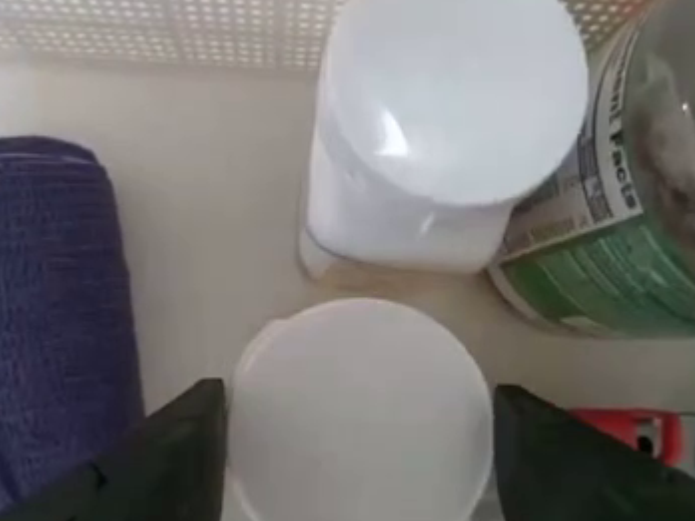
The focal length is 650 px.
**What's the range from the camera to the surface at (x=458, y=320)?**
Approximately 17.8 cm.

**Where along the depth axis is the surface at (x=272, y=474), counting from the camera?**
Approximately 10.3 cm.

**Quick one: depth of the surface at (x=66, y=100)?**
Approximately 17.2 cm.

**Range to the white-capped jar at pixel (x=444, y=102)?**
Approximately 9.1 cm.

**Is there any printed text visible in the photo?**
Yes, there is printed text on the label of the container at the right.

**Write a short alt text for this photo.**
A gripper reaches down around a round white lid in a pale bin holding several containers and a rolled fabric item.

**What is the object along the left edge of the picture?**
A dark blue roll of textured fabric

